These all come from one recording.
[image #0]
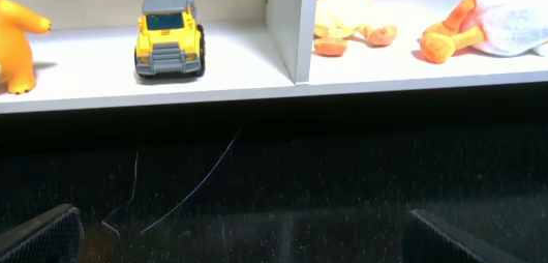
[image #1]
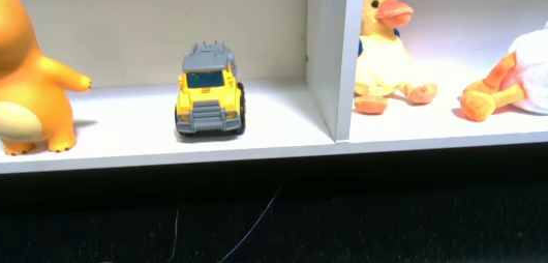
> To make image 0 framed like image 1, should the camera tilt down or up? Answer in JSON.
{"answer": "up"}
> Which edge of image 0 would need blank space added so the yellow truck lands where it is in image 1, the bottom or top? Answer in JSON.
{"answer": "top"}
